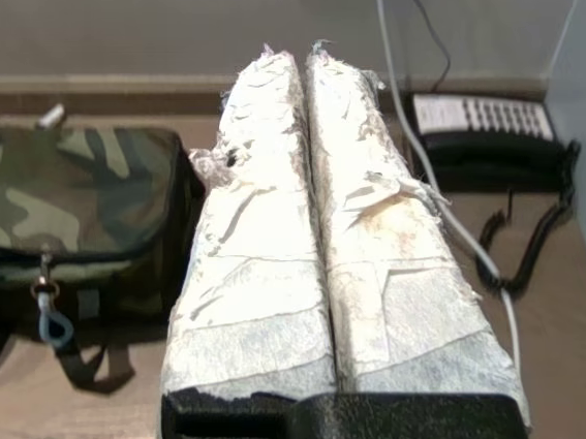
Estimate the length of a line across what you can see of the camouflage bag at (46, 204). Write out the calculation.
Actual size ≈ 25.3 cm
Edge pixels: (43, 340), (48, 130)
Size in the image = √((48 - 43)² + (340 - 130)²) = 210 px
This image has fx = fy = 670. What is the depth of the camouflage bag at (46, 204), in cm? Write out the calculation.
Distance = focal length · actual size / size in the image = 670 · 25.3 / 210 = 80.7 cm
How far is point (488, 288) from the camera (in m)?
0.859
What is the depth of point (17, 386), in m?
0.802
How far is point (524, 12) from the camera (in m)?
0.942
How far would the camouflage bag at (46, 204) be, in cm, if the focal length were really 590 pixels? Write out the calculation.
Distance = focal length · actual size / size in the image = 590 · 25.3 / 210 = 71.1 cm
